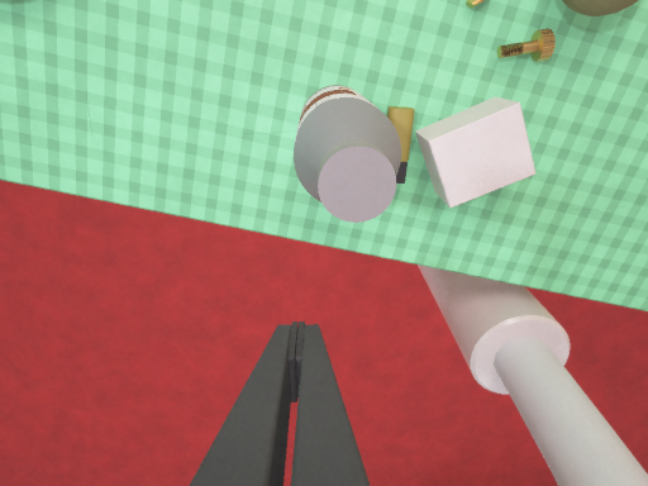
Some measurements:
### What's the depth of the point at [103, 147] in this frame? Tell me briefly.
About 30.9 centimeters from the camera.

### Range to the box at [477, 151]? Answer in a sentence.
I'd estimate 27.5 centimeters.

### Checking: how far is the box at [477, 151] from the plug at [404, 130]? Tell me briefly.
Around 5.2 centimeters, point to point.

### Where along the depth axis is the bolt at [533, 46], counting from the camera? Answer in a sentence.
The bolt at [533, 46] sits about 27.5 centimeters away.

### Which one is less deep in the scene, the bottle at [348, 165] or the plug at [404, 130]? Answer in a sentence.
I'd say the bottle.

### What is the distance between the camera and the point at [368, 237]? Answer in a sentence.
I'd say 34.4 centimeters.

### Of the point at [329, 193] and the point at [234, 167], is the latter farther from the camera? Write 1 for yes and 0 for no.
1

